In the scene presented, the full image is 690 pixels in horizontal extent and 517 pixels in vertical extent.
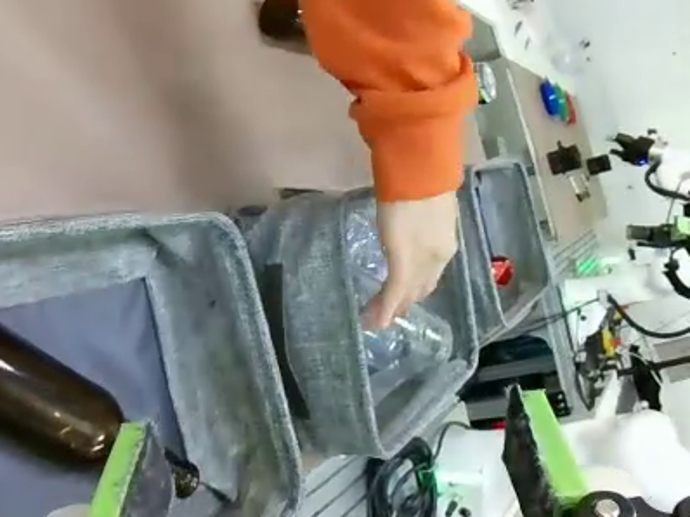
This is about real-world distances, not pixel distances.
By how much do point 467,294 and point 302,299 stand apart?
300mm

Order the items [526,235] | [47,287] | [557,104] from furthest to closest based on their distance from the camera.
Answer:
1. [557,104]
2. [526,235]
3. [47,287]

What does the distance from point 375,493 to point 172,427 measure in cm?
49.5

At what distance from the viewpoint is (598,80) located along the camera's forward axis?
3232 mm

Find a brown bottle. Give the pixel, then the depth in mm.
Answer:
(19,386), 293 mm

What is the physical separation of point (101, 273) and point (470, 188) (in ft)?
1.685

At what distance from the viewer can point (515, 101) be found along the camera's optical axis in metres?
1.805

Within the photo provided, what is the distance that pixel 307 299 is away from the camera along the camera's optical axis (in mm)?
477

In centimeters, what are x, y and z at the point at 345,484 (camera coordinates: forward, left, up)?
(81.8, -0.3, -30.8)

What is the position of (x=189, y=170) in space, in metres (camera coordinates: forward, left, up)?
(0.501, 0.127, 0.072)

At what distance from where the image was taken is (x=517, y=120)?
1.814 meters

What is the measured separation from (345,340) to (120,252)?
0.586 feet

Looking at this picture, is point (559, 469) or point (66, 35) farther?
point (66, 35)

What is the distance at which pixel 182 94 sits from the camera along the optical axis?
51.1 centimetres

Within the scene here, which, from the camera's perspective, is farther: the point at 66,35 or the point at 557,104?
the point at 557,104

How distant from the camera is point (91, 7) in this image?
1.442 feet

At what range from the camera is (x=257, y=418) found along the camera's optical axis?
1.464 feet

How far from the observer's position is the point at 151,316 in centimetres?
43.3
